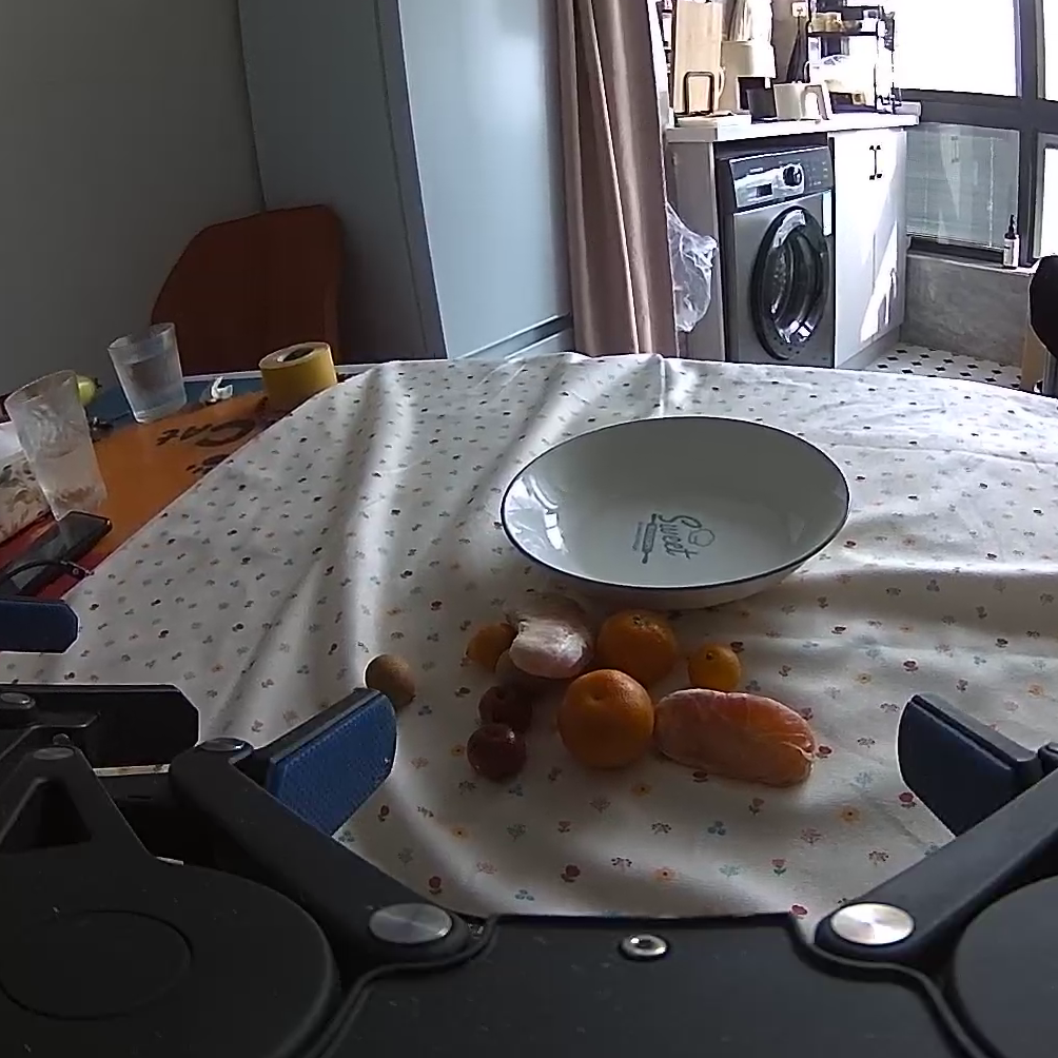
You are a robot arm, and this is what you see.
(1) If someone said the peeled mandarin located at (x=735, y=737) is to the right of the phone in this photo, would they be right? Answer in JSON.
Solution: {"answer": "yes"}
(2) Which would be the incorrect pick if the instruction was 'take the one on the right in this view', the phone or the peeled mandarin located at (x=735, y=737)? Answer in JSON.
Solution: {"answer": "the phone"}
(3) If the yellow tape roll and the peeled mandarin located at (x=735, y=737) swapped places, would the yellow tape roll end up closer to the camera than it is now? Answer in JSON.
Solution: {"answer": "yes"}
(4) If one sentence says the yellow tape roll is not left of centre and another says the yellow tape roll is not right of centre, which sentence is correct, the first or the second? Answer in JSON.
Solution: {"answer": "the second"}
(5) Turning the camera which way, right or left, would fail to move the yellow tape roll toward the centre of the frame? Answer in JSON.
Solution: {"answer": "right"}
